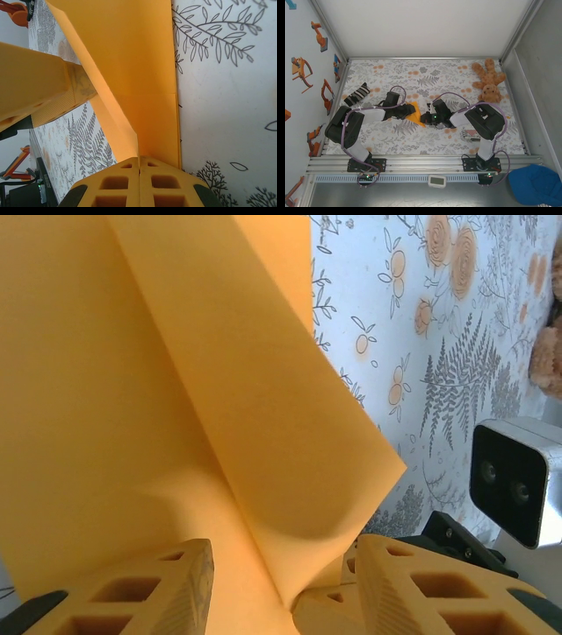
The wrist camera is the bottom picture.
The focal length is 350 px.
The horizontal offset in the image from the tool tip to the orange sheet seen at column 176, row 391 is 3 cm to the left.
